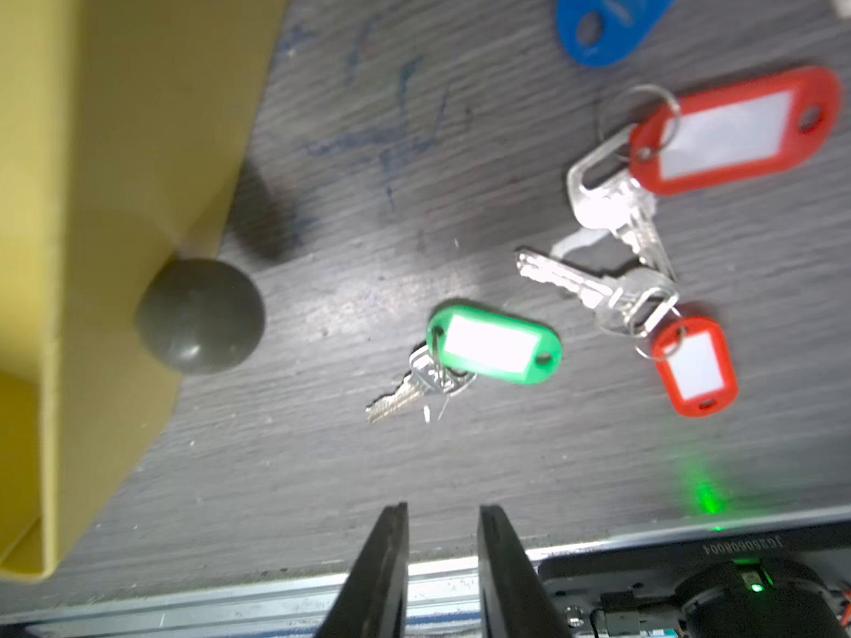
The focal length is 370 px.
Only counting the approach direction, the silver key near (430, 380) is forward of the fingertip plane by 5.2 centimetres.
Along where the gripper points, the separation between its tips and the green tag near (495, 345) is 4.8 centimetres.
To line the gripper up with the silver key near (430, 380), it needs to move 0.9 centimetres left.
From the hand's current position, the blue tag near (630, 6) is to the right.
The green tag near (495, 345) is positioned to the gripper's right.
Moving straight along its axis, the tool tip reaches the level of the blue tag near (630, 6) after 3.7 centimetres.
